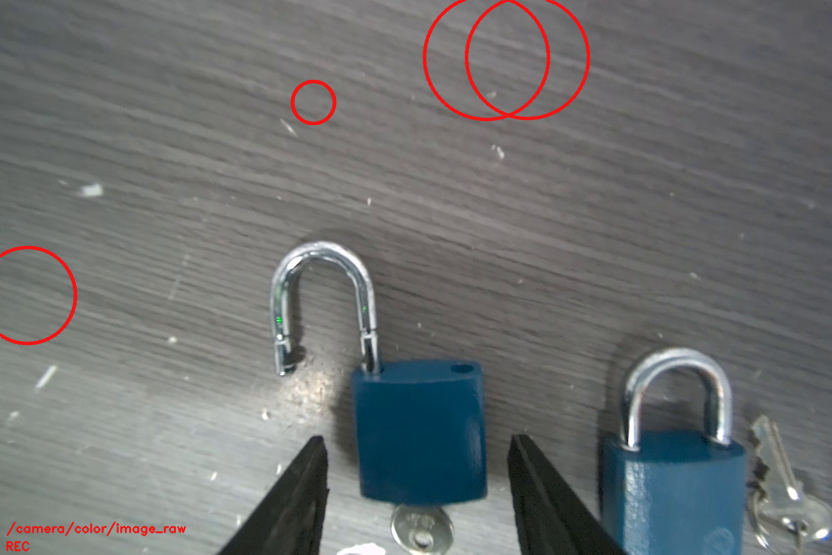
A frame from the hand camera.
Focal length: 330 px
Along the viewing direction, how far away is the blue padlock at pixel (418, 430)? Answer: 8.8 centimetres
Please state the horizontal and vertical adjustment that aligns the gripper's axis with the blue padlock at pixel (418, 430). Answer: Right by 0.0 centimetres, then up by 1.1 centimetres
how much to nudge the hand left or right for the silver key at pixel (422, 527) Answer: Right by 0.2 centimetres
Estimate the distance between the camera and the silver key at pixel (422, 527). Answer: 10.7 centimetres
